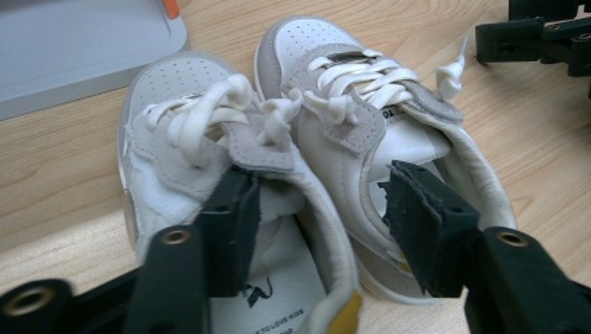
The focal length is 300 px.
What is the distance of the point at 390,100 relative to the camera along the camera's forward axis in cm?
11.4

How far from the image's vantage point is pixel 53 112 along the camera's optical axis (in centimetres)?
16.4

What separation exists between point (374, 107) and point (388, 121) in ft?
0.044

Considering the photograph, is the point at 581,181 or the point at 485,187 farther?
the point at 581,181

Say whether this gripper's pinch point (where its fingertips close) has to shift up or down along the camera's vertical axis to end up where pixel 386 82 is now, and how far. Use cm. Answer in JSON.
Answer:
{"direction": "up", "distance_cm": 4.1}

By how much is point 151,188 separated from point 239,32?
14.9cm

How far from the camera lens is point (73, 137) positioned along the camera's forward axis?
0.160 meters

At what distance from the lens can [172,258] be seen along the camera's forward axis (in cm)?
5.9

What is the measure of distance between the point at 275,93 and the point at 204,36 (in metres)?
0.082

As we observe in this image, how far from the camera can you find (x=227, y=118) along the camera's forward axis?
0.091m

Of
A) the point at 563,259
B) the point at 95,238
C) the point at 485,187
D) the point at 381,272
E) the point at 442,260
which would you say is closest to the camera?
the point at 442,260

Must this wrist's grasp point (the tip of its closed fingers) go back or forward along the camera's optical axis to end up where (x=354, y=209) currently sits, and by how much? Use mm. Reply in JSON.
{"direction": "back", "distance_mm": 17}

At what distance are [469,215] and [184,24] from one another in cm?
20.3

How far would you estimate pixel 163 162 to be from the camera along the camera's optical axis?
0.091 m

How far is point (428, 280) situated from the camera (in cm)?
7.5

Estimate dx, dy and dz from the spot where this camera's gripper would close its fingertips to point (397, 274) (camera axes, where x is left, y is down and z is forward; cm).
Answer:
(-3.1, 3.6, 0.7)

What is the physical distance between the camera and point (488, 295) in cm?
6.3

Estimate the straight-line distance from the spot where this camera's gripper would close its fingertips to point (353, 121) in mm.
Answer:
27

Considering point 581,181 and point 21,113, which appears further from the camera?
point 581,181

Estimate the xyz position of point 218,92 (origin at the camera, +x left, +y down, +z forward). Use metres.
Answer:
(0.022, -0.022, 0.087)

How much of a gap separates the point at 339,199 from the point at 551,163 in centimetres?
17.1

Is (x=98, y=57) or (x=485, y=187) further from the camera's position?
(x=98, y=57)

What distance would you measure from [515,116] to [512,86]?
0.084 ft

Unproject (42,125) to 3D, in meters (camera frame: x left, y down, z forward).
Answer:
(0.135, -0.022, 0.160)

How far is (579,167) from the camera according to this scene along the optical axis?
0.623 ft

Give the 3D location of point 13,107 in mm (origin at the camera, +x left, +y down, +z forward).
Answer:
(147, -31, 156)

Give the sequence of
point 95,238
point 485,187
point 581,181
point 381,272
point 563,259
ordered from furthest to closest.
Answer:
point 581,181
point 563,259
point 95,238
point 381,272
point 485,187
